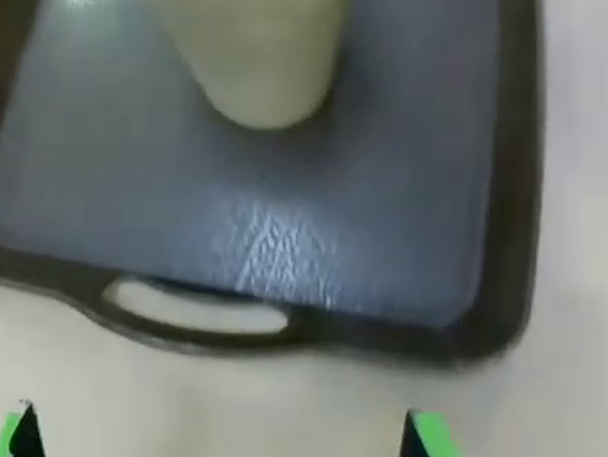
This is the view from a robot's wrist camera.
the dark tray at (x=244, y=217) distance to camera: 30 centimetres
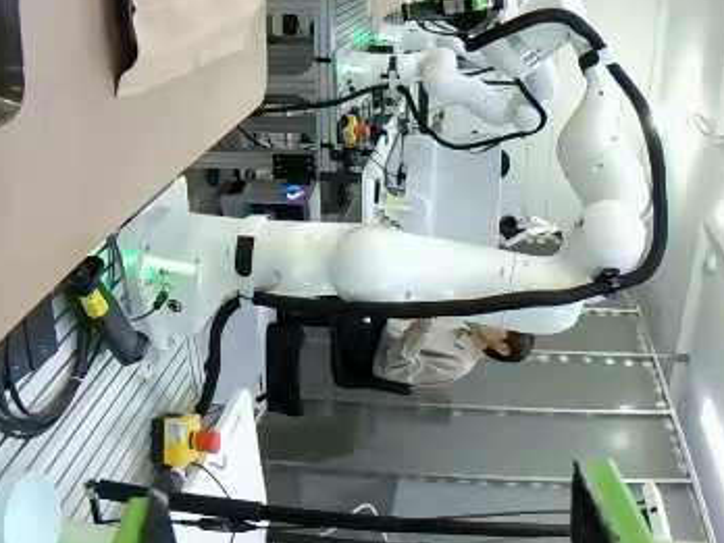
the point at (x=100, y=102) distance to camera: 66 centimetres
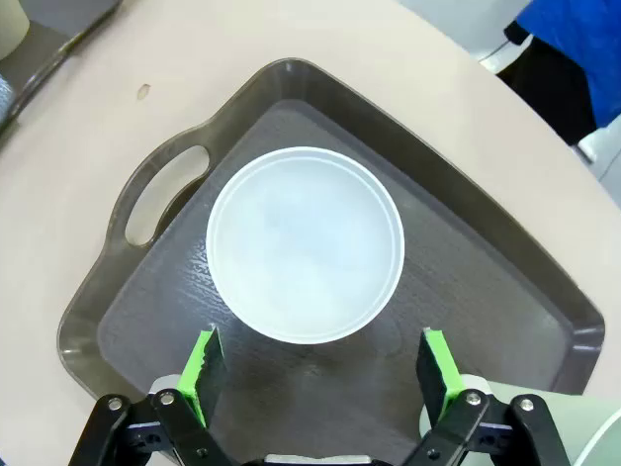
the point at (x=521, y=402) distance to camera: 8 centimetres
